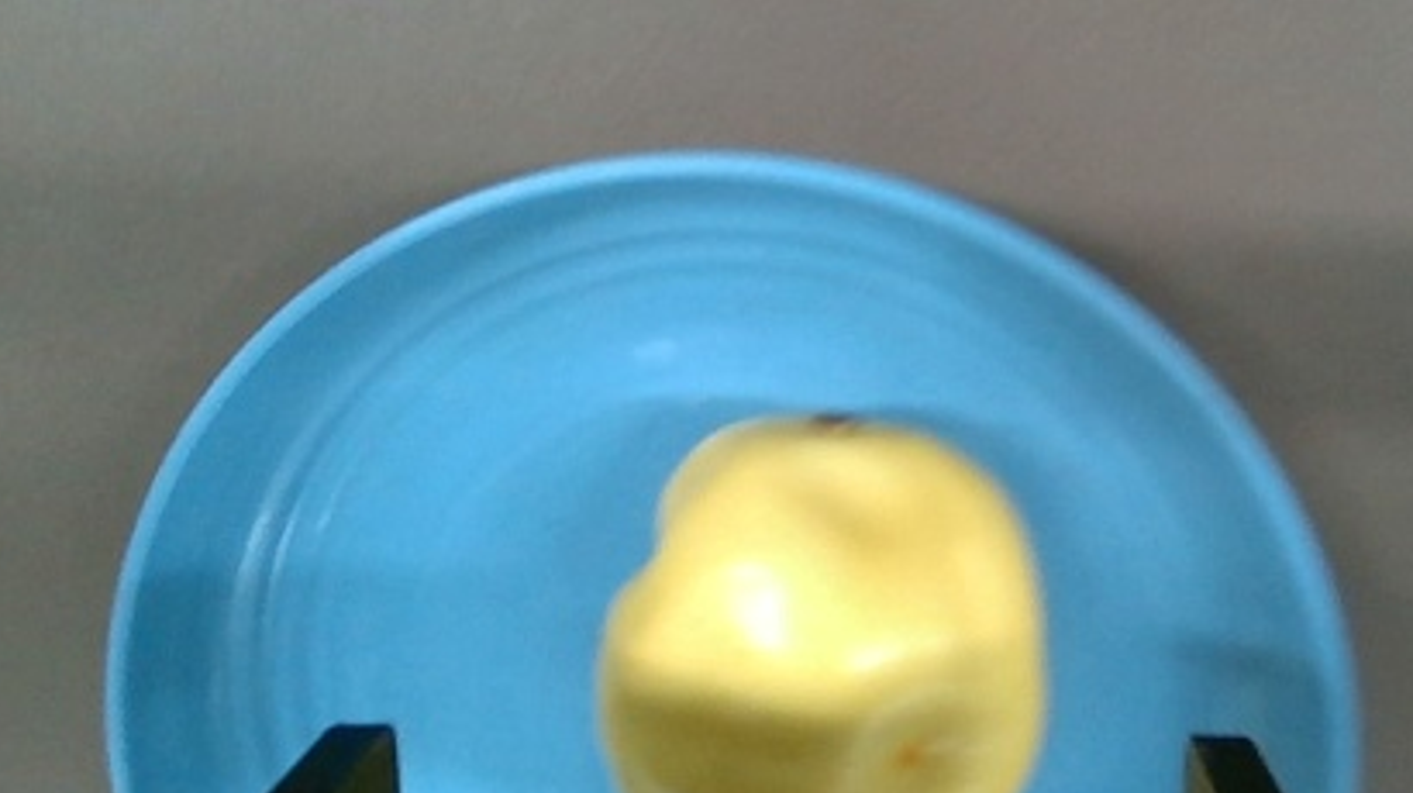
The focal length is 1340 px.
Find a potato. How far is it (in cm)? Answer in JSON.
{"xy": [821, 701], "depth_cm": 17.4}
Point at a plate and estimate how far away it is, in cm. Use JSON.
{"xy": [370, 480], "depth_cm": 22.0}
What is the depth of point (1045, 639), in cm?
22.3
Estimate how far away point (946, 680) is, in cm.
17.9
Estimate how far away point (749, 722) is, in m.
0.174
